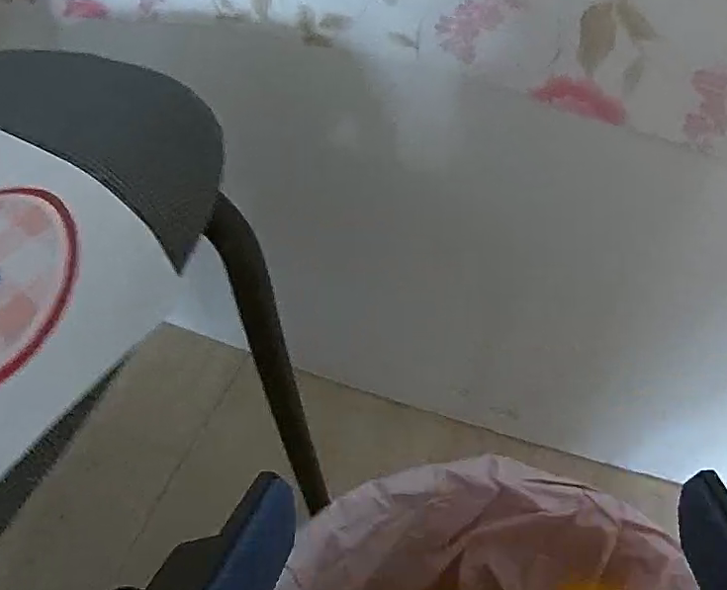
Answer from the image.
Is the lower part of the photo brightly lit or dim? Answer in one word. Dim
If I drew a straight line from the pink liner at <508, 501> to the spot at <549, 478>, how long would it be? about 2.8 centimeters
depth from camera for the spot at <21, 278> about 17.2 centimeters
The grey chair at <83, 116> and the pink liner at <508, 501>: which one is nearer to the camera? the grey chair
What's the spatial distance between the grey chair at <83, 116> and the spot at <21, 278>? about 10.2 centimeters
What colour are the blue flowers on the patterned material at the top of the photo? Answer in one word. Pink
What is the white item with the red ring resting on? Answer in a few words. On the dark grey seat
